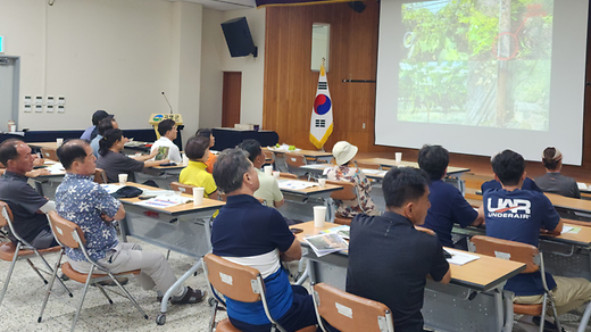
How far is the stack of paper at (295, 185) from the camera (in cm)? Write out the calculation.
Endpoints: (278, 184), (318, 186)
True span ≈ 34.3 cm
Span in pixels = √((318 - 278)² + (186 - 184)²) = 40 px
Focal length ≈ 550 px
Distance from the camera = focal length · true span / span in pixels = 550 · 34.3 / 40 = 471.6 cm
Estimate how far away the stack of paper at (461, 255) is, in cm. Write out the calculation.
Endpoints: (442, 249), (480, 257)
True span ≈ 18.5 cm
Span in pixels = √((480 - 442)² + (257 - 249)²) = 39 px
Distance from the camera = focal length · true span / span in pixels = 550 · 18.5 / 39 = 260.9 cm
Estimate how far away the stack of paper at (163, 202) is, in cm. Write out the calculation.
Endpoints: (135, 204), (191, 198)
True span ≈ 39.0 cm
Span in pixels = √((191 - 135)² + (204 - 198)²) = 56 px
Distance from the camera = focal length · true span / span in pixels = 550 · 39.0 / 56 = 383.0 cm
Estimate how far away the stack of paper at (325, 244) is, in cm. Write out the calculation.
Endpoints: (309, 246), (347, 242)
True span ≈ 19.4 cm
Span in pixels = √((347 - 309)² + (246 - 242)²) = 38 px
Distance from the camera = focal length · true span / span in pixels = 550 · 19.4 / 38 = 280.8 cm
